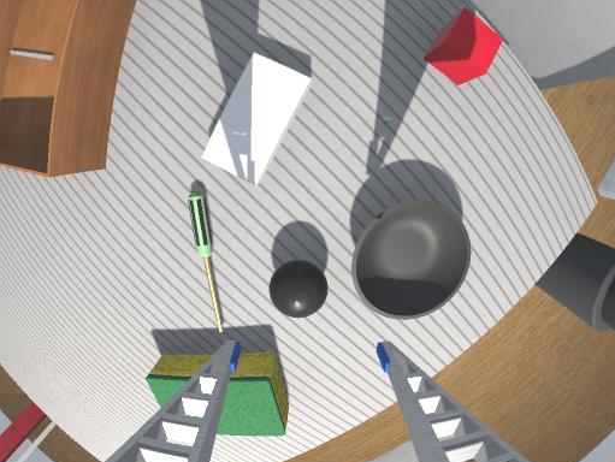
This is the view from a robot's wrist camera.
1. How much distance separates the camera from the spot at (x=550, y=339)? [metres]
1.340
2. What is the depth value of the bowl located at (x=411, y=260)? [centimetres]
21.6
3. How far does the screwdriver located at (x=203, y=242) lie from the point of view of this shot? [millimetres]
208
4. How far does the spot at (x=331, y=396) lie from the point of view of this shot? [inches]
10.1
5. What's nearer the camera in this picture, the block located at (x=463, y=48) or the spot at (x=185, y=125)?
block located at (x=463, y=48)
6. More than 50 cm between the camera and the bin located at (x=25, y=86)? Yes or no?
No
